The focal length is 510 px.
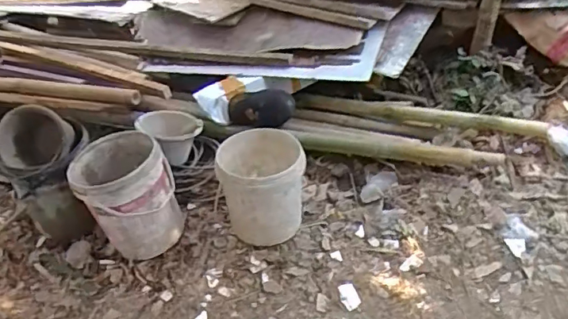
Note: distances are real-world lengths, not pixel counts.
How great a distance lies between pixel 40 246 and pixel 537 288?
187.9 centimetres

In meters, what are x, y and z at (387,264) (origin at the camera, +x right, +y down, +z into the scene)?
(0.367, 0.373, 1.806)

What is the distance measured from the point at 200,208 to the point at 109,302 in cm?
52.9

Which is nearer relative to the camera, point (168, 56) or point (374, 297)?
point (374, 297)

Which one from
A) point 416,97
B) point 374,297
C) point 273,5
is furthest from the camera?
point 273,5

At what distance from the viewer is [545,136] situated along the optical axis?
2062 mm

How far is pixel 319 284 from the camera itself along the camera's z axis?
1779 mm

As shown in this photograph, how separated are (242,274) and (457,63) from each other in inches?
55.22

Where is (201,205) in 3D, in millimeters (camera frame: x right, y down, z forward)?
(-356, 196, 2189)

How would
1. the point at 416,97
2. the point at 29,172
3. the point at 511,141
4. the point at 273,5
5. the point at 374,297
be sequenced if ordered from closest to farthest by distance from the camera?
1. the point at 374,297
2. the point at 29,172
3. the point at 511,141
4. the point at 416,97
5. the point at 273,5

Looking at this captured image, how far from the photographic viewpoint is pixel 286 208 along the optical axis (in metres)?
1.790

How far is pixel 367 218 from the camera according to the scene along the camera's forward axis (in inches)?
76.83

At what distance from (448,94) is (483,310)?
1081 mm

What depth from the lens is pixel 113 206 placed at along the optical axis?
1.764m

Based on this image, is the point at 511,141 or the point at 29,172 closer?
the point at 29,172

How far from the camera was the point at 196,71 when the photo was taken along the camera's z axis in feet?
8.518

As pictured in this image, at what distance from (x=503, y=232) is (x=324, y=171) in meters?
0.759

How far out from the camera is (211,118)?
232.5 cm

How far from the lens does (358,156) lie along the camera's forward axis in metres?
2.160

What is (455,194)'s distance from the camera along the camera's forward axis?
1984 millimetres

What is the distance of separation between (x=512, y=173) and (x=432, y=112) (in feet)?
1.392

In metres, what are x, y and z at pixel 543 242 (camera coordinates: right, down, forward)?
(0.912, 0.292, 1.792)
